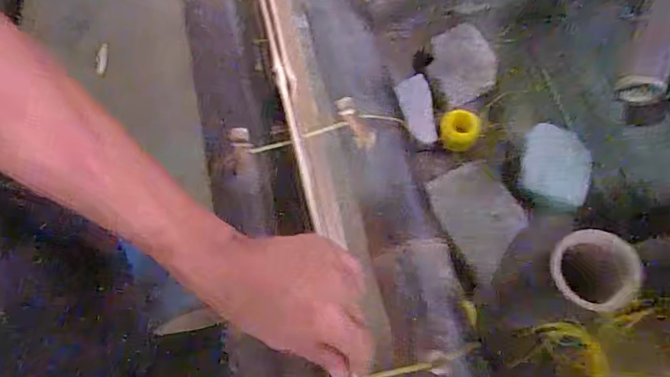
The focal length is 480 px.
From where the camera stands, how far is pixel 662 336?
679mm

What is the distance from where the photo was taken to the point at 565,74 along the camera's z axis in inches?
51.07

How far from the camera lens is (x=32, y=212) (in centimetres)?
28.3

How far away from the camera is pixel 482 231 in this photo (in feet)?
3.954

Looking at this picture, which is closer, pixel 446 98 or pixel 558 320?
pixel 558 320

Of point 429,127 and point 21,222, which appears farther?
point 429,127

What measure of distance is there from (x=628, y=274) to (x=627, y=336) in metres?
0.311

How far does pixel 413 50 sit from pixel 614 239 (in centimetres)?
105.7

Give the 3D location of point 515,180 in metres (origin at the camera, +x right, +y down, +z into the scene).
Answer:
(0.468, -0.021, 1.250)

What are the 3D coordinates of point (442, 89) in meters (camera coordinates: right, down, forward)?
(0.312, -0.286, 1.393)

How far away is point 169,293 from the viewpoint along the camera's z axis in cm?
31.0

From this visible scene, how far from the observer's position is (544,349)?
67.9 cm

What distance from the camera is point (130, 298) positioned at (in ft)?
0.999

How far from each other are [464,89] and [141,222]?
47.95 inches

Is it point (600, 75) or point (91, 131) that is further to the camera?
point (600, 75)

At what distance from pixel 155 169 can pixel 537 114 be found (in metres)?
1.226

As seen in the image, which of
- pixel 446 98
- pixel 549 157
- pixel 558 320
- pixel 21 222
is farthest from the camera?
pixel 446 98

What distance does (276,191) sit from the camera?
1.352 feet

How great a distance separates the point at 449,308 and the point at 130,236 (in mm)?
239

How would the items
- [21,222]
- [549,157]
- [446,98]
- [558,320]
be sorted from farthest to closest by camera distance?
[446,98]
[549,157]
[558,320]
[21,222]

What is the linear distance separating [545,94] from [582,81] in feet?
0.305

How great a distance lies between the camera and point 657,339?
2.232 feet

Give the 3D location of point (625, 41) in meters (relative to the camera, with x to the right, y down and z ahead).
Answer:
(0.741, -0.375, 1.229)
